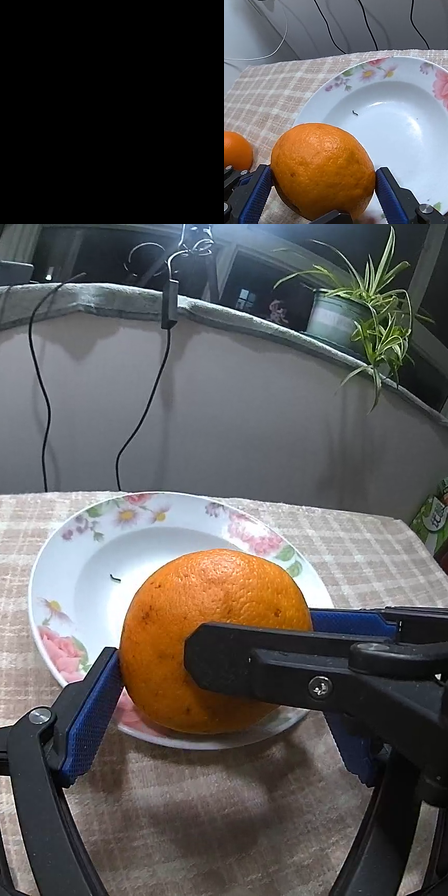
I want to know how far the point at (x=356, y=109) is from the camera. approximately 0.214 m
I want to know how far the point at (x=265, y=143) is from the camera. approximately 0.268 m
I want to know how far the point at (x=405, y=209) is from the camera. approximately 0.075 m
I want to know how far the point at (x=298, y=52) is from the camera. approximately 0.638 m
